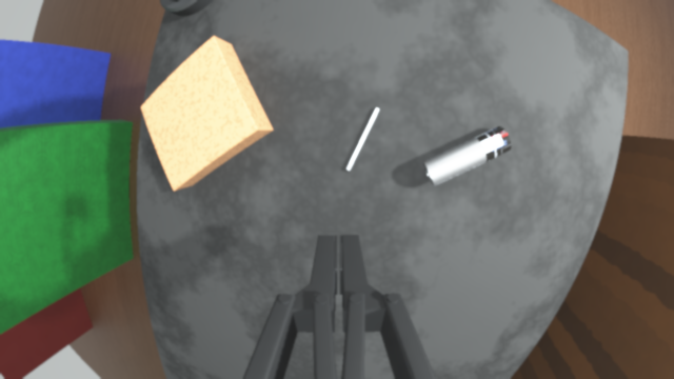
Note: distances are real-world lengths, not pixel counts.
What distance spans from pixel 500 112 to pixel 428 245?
0.129 m

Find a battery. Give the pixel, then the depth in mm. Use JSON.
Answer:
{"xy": [467, 156], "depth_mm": 181}

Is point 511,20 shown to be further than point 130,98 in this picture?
No

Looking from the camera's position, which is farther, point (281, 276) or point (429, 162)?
point (281, 276)

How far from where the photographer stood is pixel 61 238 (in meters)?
0.829

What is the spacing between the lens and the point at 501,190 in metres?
0.199

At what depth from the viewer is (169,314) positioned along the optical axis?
0.310 metres

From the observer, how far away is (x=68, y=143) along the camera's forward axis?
806 mm

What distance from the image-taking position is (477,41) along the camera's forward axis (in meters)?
0.179

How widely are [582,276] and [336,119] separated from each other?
70.0cm

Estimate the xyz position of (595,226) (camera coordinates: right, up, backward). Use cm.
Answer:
(26.3, -3.8, -18.3)

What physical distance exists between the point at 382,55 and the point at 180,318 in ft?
1.318

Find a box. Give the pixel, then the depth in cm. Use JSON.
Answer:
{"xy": [203, 114], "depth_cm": 20.3}

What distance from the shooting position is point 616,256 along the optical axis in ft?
1.138

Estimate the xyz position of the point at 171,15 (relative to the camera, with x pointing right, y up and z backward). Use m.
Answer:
(-0.189, 0.199, -0.222)

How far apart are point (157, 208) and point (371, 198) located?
24.8 centimetres

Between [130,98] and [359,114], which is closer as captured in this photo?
[359,114]

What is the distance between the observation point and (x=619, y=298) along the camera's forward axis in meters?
0.300

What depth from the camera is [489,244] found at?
0.210 meters
